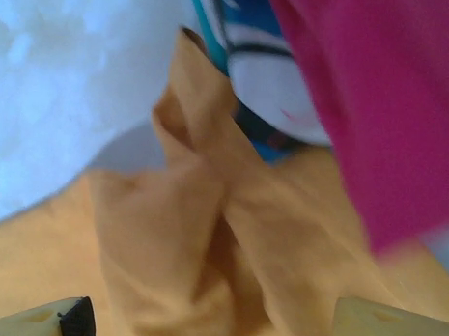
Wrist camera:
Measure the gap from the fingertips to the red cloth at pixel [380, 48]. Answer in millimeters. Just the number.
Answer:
70
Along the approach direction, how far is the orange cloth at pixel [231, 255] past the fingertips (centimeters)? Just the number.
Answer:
5
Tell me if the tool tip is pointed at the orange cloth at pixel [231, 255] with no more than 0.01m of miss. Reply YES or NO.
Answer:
NO
